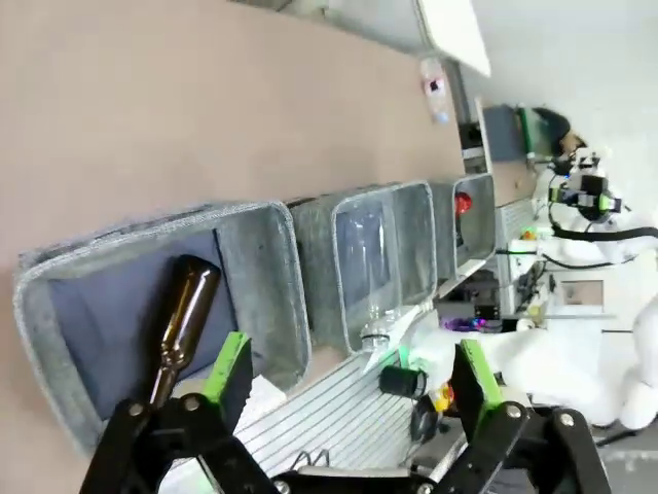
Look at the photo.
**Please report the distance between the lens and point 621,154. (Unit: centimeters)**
246.4

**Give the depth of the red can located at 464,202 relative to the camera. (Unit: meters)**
0.898

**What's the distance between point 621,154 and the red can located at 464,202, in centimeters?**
280.1

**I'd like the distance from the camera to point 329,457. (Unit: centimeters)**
78.8

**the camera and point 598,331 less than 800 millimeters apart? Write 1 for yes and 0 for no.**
0

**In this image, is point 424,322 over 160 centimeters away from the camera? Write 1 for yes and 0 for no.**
0

